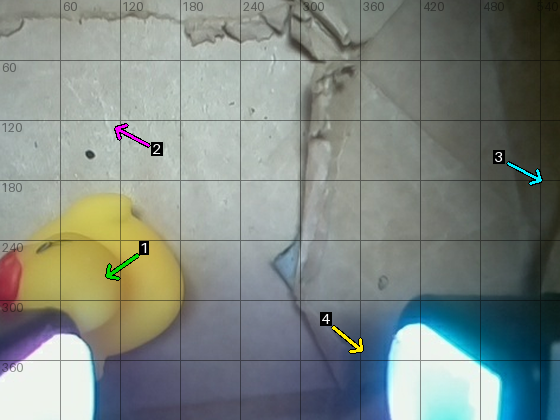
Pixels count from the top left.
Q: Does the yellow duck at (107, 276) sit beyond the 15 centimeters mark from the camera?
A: No
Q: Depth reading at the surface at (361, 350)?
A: Its depth is about 9.1 centimeters.
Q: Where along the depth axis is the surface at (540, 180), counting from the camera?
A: Somewhere near 10.0 centimeters.
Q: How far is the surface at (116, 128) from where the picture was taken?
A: About 8.2 centimeters from the camera.
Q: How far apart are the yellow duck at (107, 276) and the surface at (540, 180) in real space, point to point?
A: Straight line: 10.3 centimeters.
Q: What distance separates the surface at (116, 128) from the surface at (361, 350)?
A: Looks like 7.4 centimeters.
